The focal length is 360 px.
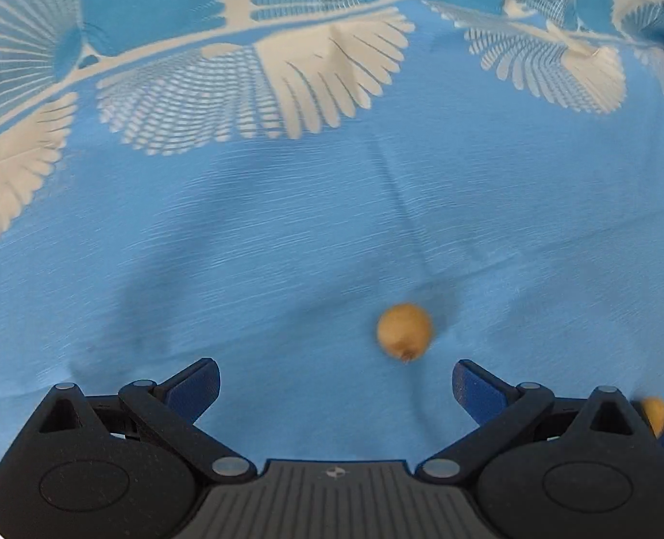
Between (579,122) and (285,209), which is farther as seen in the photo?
(579,122)

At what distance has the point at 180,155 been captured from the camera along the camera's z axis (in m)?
0.196

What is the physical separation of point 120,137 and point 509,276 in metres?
0.266

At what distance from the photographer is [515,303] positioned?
17.1 centimetres

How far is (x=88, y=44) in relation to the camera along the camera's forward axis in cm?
21.3

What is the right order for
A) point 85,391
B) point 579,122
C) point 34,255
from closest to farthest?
point 85,391 → point 34,255 → point 579,122

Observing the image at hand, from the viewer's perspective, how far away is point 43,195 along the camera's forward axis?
0.648 ft

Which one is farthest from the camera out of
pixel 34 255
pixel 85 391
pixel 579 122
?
pixel 579 122

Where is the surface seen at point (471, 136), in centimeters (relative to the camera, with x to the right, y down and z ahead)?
(9.0, -8.7, 21.0)

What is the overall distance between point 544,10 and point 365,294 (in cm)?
39.2

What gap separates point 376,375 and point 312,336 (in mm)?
35

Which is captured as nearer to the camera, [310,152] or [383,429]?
[383,429]

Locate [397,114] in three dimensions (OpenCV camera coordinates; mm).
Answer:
(41, -100, 212)

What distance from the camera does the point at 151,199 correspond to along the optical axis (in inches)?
7.35

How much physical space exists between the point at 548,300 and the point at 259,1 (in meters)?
0.313

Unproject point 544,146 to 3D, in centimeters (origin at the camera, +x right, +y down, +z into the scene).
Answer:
(15.0, -8.8, 21.1)

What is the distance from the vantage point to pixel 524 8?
0.268 meters

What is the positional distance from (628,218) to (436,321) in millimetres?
178

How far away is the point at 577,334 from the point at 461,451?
5.87 inches

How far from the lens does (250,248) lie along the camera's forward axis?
17.8 cm

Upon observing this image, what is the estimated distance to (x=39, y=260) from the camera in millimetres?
178

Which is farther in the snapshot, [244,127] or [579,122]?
[579,122]

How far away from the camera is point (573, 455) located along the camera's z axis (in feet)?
0.174
